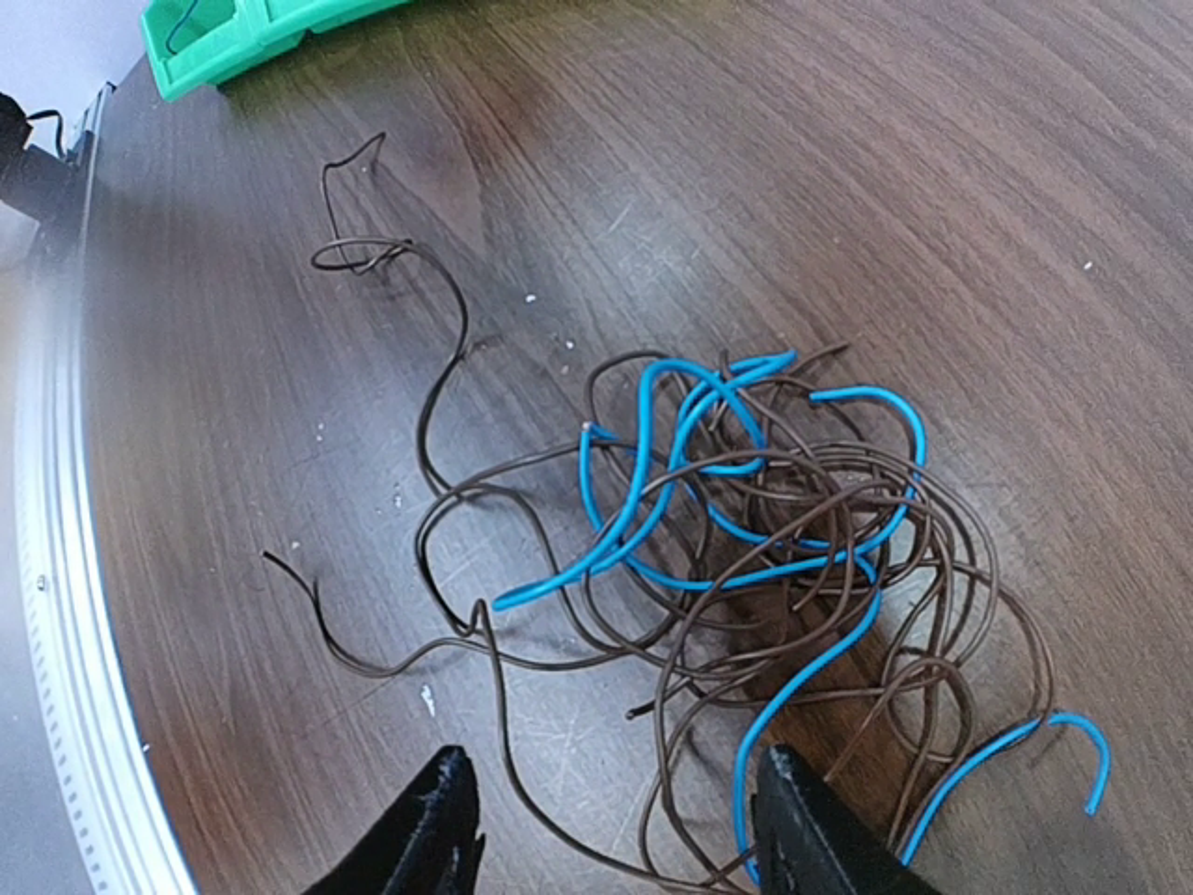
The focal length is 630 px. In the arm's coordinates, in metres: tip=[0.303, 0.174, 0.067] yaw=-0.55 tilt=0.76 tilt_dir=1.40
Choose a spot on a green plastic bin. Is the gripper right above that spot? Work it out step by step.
Green plastic bin: pixel (226, 38)
Going straight down, the gripper lands at: (695, 726)
Gap right in the image ≈ -0.236 m
Gap up in the image ≈ 0.331 m
Image right, in the arm's axes = (cos(yaw), sin(yaw)) = (cos(-0.55), sin(-0.55)) = (0.853, -0.523)
Image up, in the arm's axes = (-sin(yaw), cos(yaw)) = (0.523, 0.853)
Move = gap right × image right + gap up × image up = -0.236 × (0.853, -0.523) + 0.331 × (0.523, 0.853) = (-0.028, 0.406) m
New position = tip + move = (0.303, 0.174) + (-0.028, 0.406) = (0.275, 0.580) m
Length of the move = √((-0.028)² + 0.406²) = 0.407 m
Lined up (within 0.02 m)? 0.407 ≥ 0.02, so no
